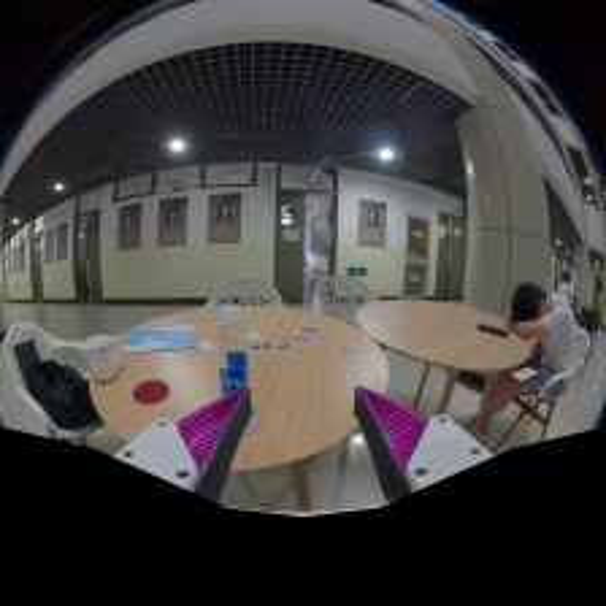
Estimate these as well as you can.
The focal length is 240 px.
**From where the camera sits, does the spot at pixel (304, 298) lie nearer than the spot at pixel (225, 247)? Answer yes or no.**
No.

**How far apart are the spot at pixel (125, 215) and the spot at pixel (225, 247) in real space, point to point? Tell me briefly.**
7.9 feet or so.

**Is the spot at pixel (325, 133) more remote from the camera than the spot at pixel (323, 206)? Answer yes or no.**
No.

